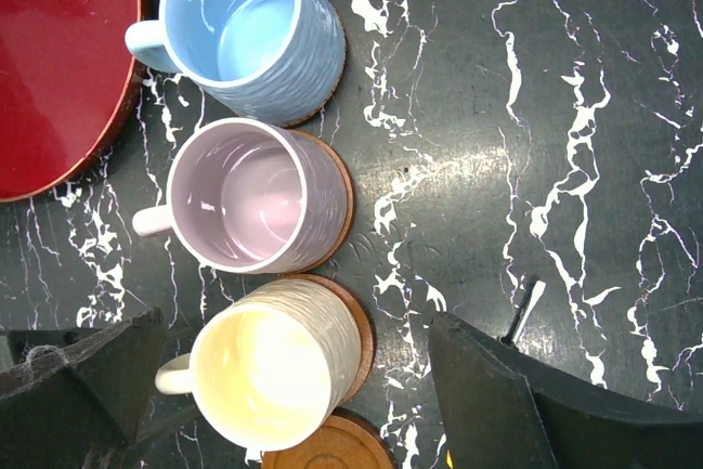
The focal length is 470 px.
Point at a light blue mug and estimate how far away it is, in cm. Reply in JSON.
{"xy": [257, 49], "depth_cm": 33.9}
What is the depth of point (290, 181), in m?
0.35
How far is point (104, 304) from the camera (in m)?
0.42
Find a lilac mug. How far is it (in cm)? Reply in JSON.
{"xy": [257, 208], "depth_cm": 35.2}
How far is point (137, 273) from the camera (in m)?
0.41
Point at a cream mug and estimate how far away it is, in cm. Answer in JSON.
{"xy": [270, 370], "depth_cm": 31.1}
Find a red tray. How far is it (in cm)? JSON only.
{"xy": [4, 78], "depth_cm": 42.9}
